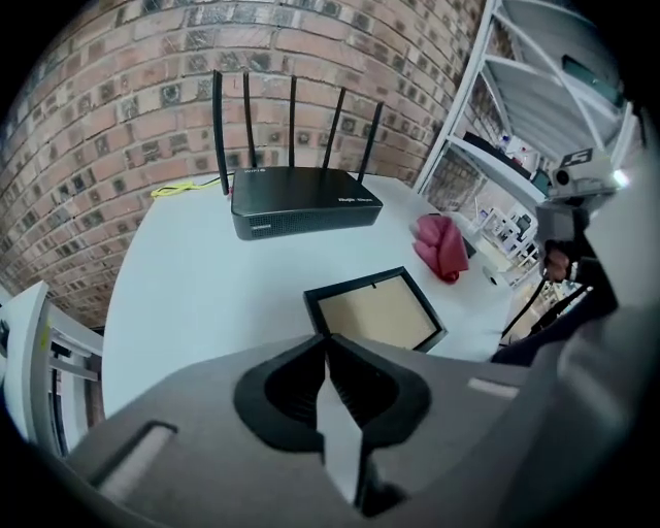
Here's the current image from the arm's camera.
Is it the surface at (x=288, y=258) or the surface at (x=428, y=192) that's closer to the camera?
the surface at (x=288, y=258)

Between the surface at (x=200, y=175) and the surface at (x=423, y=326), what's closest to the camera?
the surface at (x=423, y=326)

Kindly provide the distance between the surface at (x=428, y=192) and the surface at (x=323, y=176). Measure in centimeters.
80.4 cm

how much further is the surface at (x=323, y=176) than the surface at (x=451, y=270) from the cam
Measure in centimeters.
7.0 cm

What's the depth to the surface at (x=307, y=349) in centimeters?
8.4 cm

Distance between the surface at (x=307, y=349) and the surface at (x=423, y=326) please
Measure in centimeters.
15.8 cm

